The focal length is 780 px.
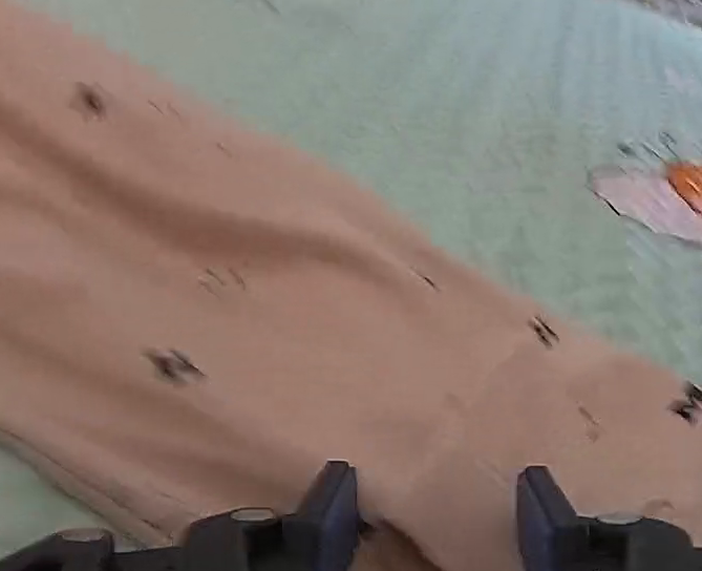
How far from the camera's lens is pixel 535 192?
12.92 inches

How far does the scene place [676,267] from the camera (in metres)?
0.318

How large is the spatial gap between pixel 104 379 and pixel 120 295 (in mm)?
22

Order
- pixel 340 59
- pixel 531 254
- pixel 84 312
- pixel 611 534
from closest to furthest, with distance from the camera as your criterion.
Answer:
1. pixel 611 534
2. pixel 84 312
3. pixel 531 254
4. pixel 340 59

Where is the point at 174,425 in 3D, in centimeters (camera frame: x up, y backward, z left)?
(-2.7, -14.9, 3.5)

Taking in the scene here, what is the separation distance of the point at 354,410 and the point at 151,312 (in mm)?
49

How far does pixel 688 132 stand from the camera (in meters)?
0.462

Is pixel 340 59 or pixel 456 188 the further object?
pixel 340 59

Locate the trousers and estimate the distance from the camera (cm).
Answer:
[75,240], 17.3 cm

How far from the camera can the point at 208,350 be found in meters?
0.164

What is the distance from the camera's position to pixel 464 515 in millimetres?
141

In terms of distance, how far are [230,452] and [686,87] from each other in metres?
0.519

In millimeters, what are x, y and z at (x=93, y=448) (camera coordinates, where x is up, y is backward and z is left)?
(-31, -146, 51)

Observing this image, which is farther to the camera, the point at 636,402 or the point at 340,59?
the point at 340,59

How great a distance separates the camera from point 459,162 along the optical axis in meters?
0.327

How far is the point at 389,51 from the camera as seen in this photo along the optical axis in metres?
0.404

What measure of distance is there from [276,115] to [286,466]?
7.53 inches

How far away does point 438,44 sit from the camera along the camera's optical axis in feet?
1.432
